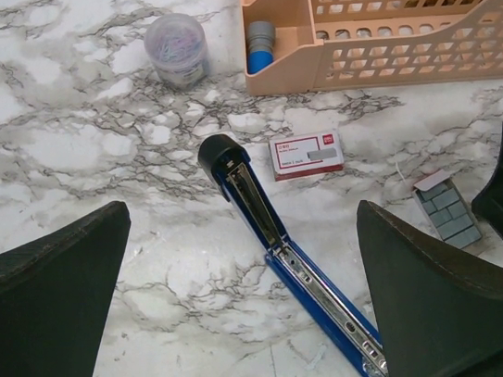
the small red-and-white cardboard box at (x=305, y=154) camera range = 39 centimetres
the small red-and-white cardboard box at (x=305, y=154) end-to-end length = 7 centimetres
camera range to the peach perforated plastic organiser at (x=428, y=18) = 45 centimetres
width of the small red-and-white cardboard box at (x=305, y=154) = 4 centimetres
